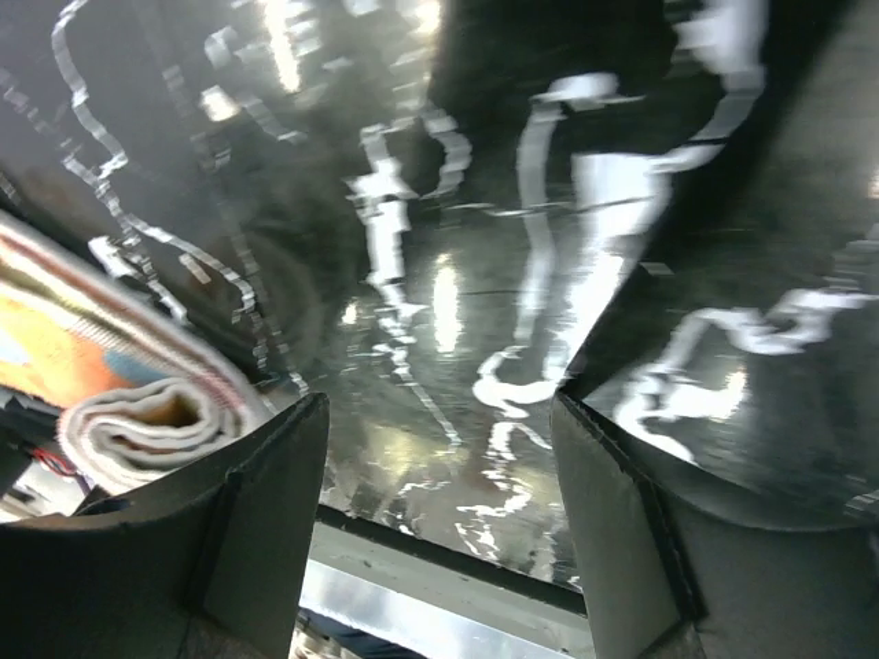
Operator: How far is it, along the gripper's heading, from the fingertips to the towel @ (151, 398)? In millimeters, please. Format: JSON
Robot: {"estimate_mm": 28}
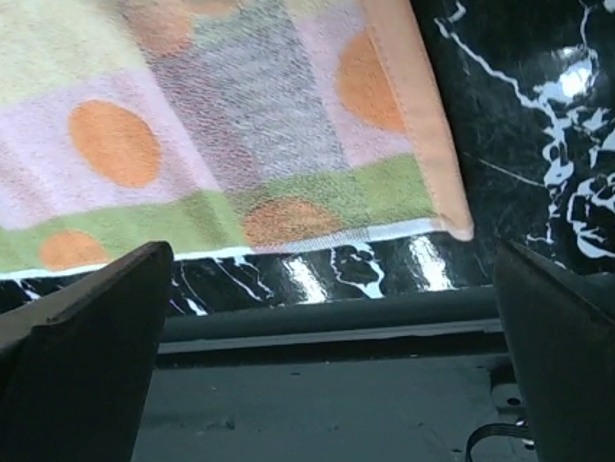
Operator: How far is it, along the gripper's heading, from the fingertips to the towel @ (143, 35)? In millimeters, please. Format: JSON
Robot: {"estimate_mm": 98}
